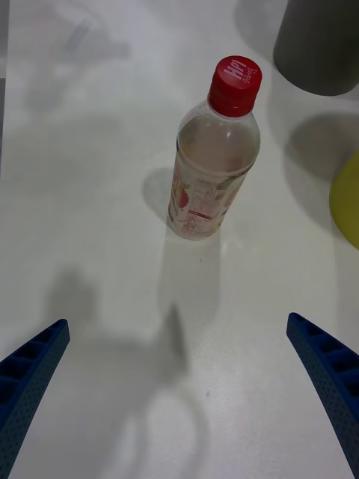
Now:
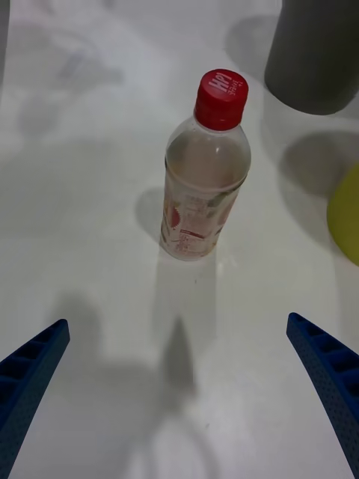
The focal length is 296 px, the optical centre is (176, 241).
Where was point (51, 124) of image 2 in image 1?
[58, 100]
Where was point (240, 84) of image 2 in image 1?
[254, 71]
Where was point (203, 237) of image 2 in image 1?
[210, 218]
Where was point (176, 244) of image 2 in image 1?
[184, 224]
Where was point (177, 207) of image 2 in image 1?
[186, 189]
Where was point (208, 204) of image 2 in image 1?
[217, 187]
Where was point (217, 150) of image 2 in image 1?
[228, 134]
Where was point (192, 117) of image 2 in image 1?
[206, 102]
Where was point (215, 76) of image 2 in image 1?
[230, 64]
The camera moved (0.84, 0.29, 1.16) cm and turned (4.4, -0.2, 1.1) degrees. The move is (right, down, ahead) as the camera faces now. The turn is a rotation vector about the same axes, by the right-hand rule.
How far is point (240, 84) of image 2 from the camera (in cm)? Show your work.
Match in image 1: (254, 71)
Lens distortion: small
Corrected for the turn = (254, 71) rotated by (-4.4, 0.2, -1.1) degrees = (249, 98)
Shift in y = 98 - 84 = 14 px
Pixels from centre = 98 - 241 = -143 px
Depth = (focal length * move down - pixels from centre * move ahead) / shift = (296 * 0.29 - (-143) * 1.16) / 14 = (85.84 - (-165.88)) / 14 = 251.72 / 14 = 18.0 cm
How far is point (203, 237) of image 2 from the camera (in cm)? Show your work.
Match in image 1: (210, 218)
Lens distortion: small
Corrected for the turn = (210, 218) rotated by (-4.4, 0.2, -1.1) degrees = (211, 240)
Shift in x = 211 - 203 = 8 px, too small to triangulate
Estimated depth ~ 29.1 cm
